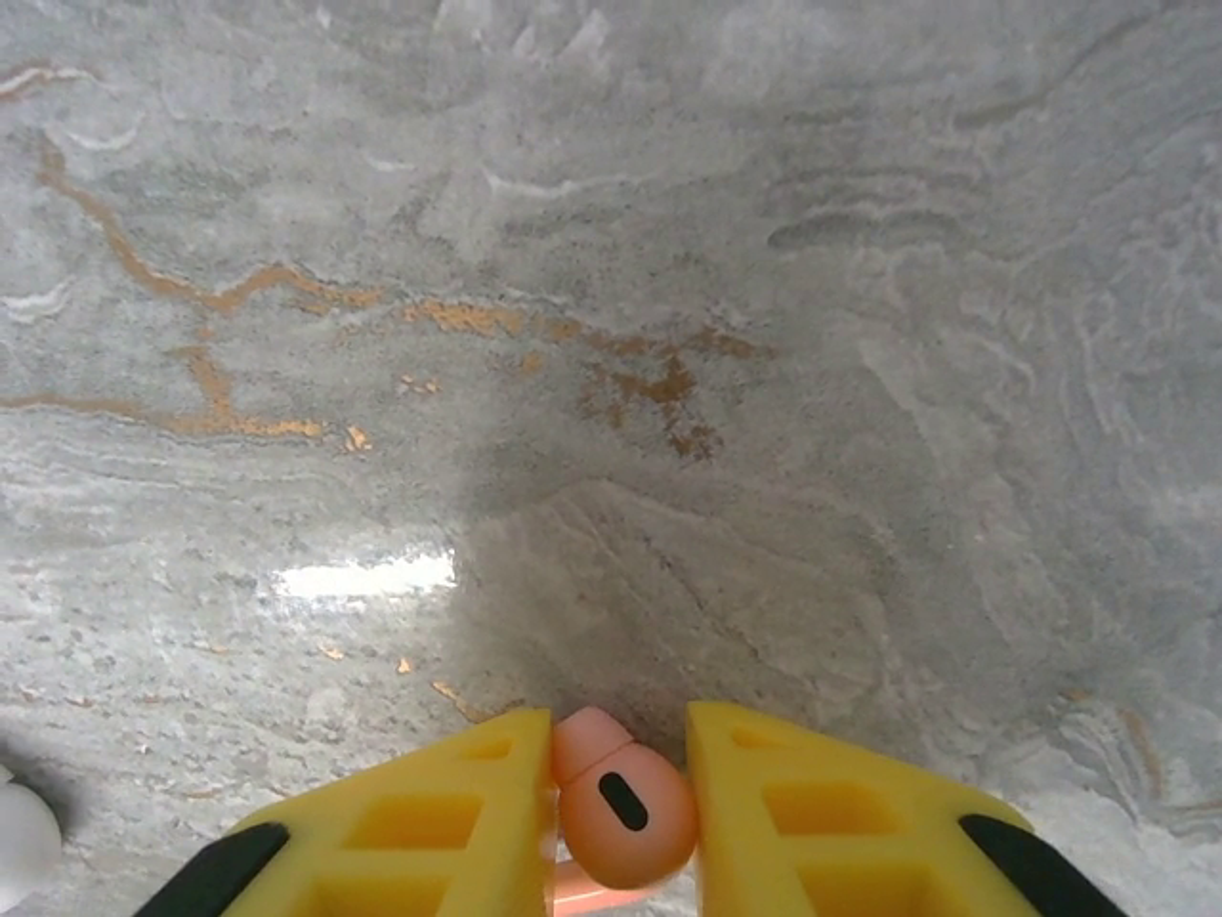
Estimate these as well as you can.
[request] i need the depth for the coral earbud at (625,801)
[metres] Format: JSON
[reply] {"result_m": 0.083}
[request] How much jaw opening does the coral earbud at (625,801) require? [metres] Format: JSON
[reply] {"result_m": 0.015}
[request] In the real world, how long is the coral earbud at (625,801)? [metres] Format: JSON
[reply] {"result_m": 0.020}
